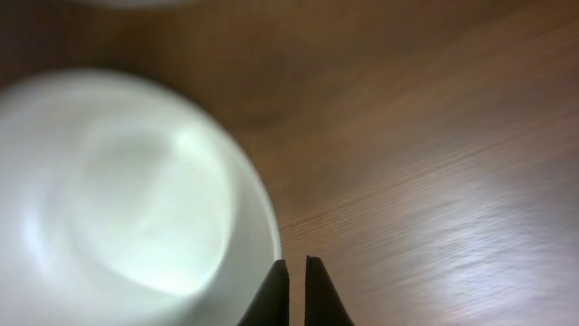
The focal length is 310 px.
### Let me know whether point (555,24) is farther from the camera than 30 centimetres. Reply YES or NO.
NO

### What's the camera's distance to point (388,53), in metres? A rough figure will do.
0.20 metres or so.

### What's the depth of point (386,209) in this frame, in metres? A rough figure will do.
It's roughly 0.22 metres from the lens.

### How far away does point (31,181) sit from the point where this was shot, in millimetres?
Roughly 223 millimetres.

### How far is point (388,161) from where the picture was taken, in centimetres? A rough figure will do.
21 centimetres.

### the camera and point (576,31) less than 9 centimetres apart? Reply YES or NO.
NO

